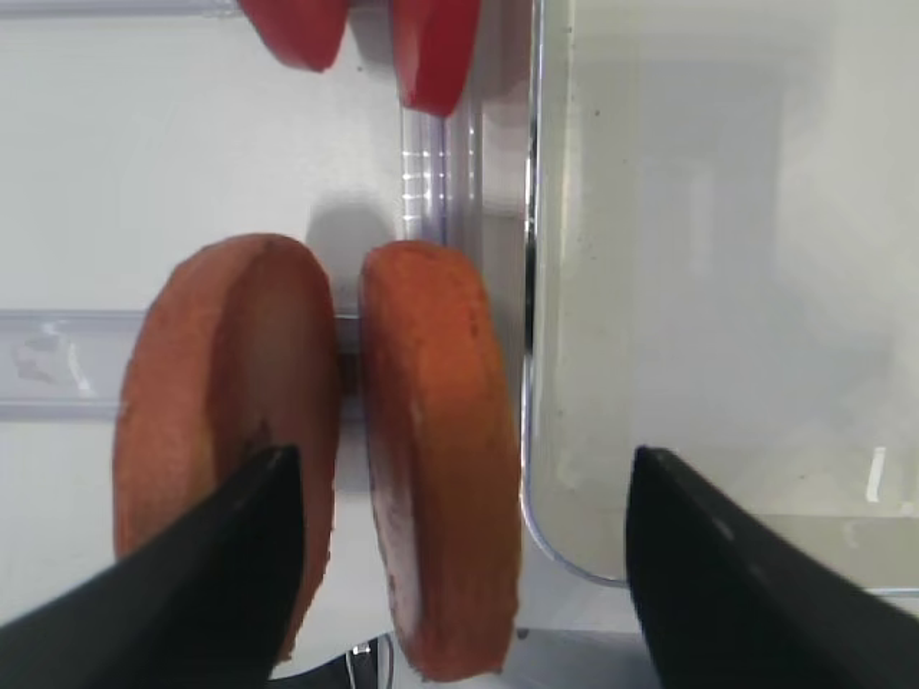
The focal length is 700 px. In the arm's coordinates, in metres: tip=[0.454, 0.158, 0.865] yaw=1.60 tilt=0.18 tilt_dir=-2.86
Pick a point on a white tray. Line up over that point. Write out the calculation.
White tray: at (540, 359)
Spot straight below the gripper: (467, 475)
Error right in the image ≈ 0.019 m
Error up in the image ≈ -0.003 m
Image right, in the arm's axes = (cos(yaw), sin(yaw)) = (cos(1.60), sin(1.60)) = (-0.029, 1.000)
Image up, in the arm's axes = (-sin(yaw), cos(yaw)) = (-1.000, -0.029)
Move = error right * image right + error up * image up = 0.019 * (-0.029, 1.000) + (-0.003) * (-1.000, -0.029) = (0.002, 0.019) m
Goal = tip + move = (0.454, 0.158) + (0.002, 0.019) = (0.456, 0.177) m
Length of the move = sqrt(0.002^2 + 0.019^2) = 0.019 m
Lined up to begin with (within 0.02 m)? 0.019 < 0.02, so yes
